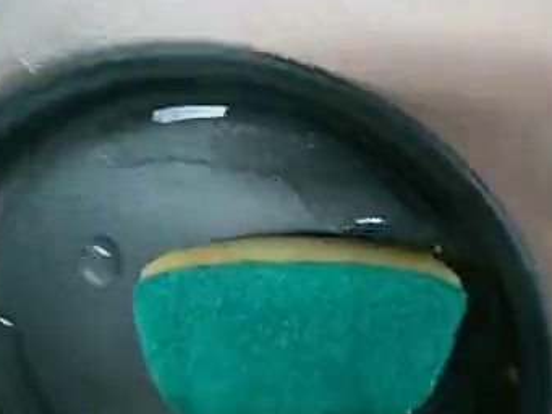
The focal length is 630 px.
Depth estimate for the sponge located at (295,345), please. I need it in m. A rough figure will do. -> 0.12
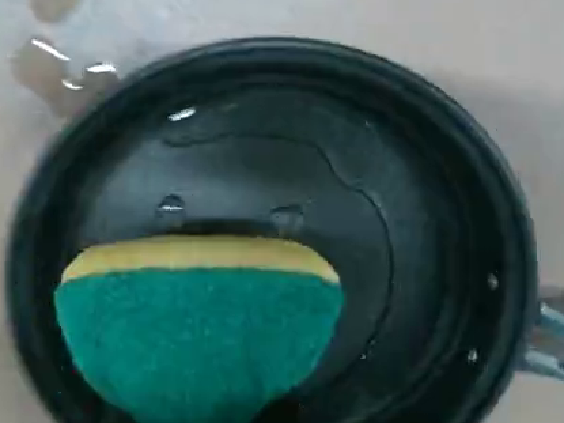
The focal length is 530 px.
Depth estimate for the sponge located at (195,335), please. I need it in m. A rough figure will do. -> 0.12
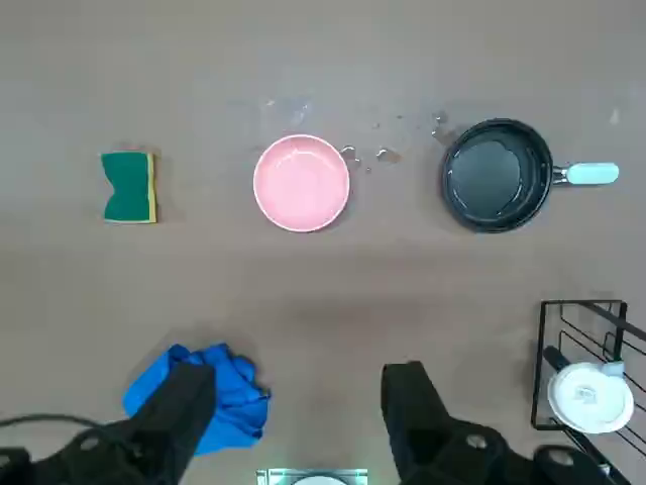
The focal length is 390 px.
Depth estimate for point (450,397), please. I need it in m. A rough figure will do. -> 0.66
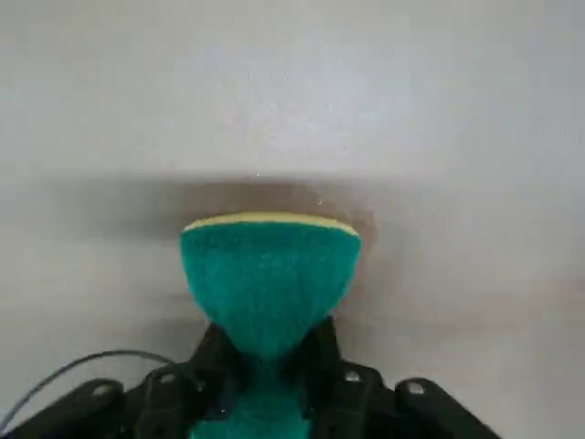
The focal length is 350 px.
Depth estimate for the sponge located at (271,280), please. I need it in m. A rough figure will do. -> 0.12
